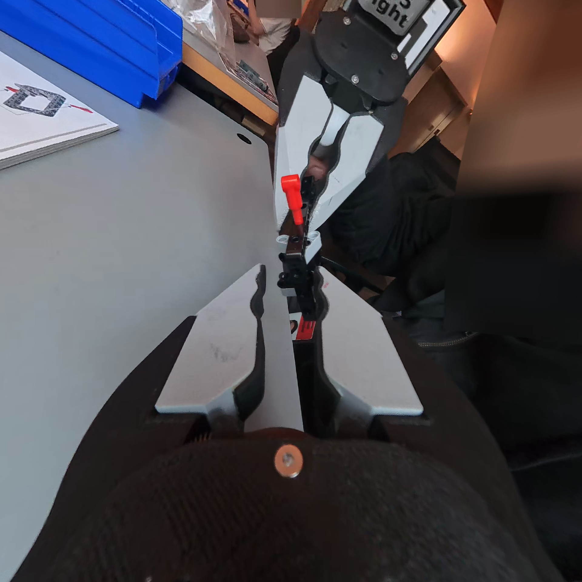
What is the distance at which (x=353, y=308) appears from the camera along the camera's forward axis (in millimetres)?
98

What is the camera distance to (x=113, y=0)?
27.4cm

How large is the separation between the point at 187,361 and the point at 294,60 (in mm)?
194

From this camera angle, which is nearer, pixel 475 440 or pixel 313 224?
pixel 475 440

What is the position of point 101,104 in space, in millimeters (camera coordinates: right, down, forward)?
(-242, -239, 312)

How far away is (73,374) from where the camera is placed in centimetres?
13.9

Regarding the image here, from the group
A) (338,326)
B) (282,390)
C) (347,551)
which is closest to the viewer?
(347,551)

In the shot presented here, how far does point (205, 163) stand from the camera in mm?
373

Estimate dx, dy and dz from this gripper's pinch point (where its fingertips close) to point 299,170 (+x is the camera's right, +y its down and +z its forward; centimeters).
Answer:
(0.5, -6.1, 0.2)

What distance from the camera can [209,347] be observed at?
80mm

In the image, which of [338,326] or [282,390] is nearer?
[338,326]

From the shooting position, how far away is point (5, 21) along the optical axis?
281 mm

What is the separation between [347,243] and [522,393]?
0.938 ft

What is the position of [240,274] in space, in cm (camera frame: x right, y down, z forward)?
(-5.6, -1.9, 26.9)

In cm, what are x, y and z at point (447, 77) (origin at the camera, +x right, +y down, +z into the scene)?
(275.7, -375.5, 430.0)

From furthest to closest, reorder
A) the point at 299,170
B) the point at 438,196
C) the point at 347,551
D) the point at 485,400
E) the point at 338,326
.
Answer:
the point at 438,196 → the point at 485,400 → the point at 299,170 → the point at 338,326 → the point at 347,551

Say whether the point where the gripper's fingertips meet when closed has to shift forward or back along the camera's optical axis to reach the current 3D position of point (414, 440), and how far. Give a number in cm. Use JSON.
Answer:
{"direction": "back", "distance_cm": 9.5}

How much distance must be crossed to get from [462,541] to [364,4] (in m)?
0.264

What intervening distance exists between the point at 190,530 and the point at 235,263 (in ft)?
0.814

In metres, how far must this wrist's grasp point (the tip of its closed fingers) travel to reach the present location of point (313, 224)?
0.032

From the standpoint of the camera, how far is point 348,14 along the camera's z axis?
0.549 feet

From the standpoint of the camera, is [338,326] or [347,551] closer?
[347,551]

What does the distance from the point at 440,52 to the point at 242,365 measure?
20.224 feet

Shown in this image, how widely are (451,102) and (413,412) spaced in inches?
250.98

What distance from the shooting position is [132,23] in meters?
0.289

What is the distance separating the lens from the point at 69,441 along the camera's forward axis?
12.2cm

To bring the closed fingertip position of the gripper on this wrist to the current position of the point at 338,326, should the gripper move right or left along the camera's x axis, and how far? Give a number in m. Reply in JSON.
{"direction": "right", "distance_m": 0.018}
